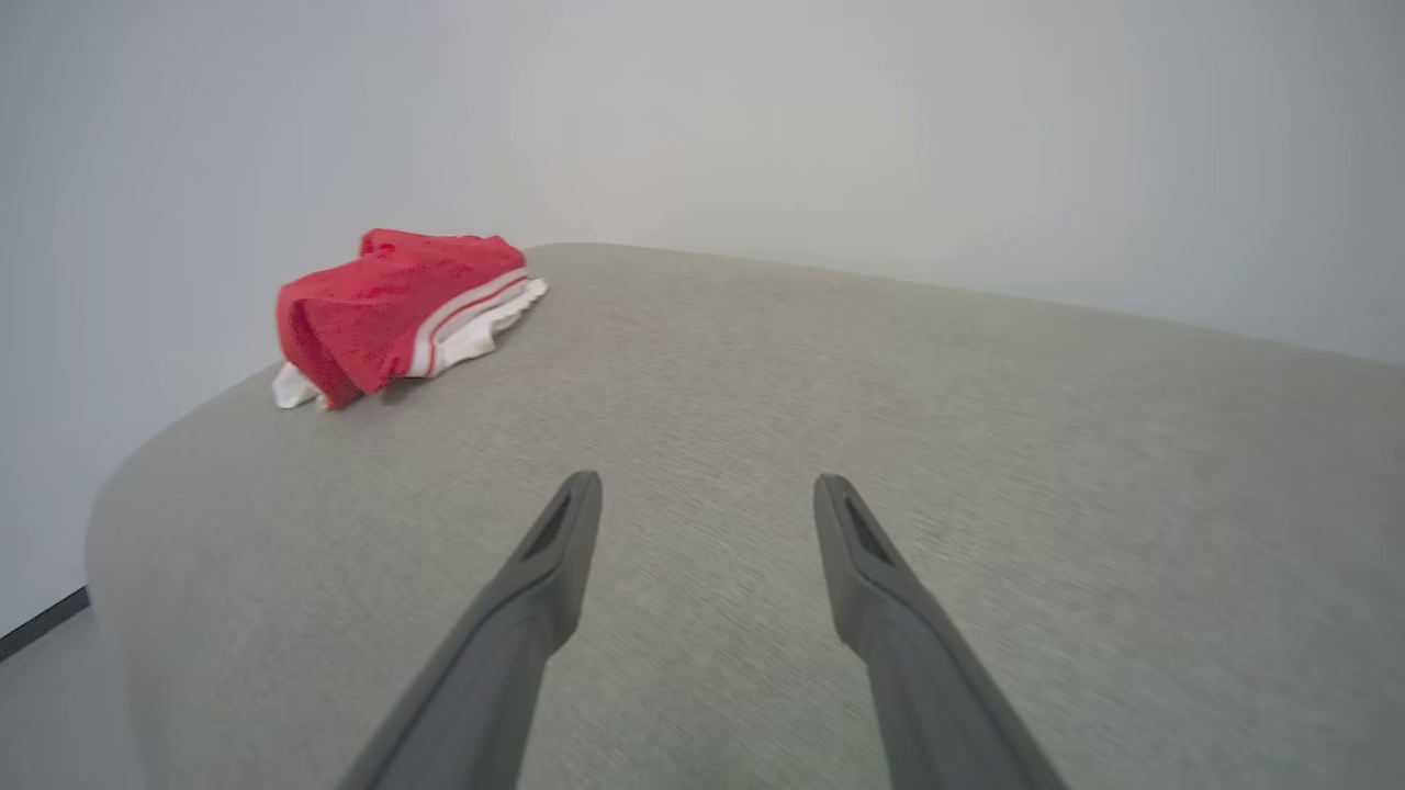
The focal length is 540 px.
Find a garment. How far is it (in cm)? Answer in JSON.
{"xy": [388, 316], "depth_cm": 35.2}
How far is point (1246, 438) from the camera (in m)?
0.22
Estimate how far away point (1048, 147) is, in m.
0.43
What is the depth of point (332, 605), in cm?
23.7
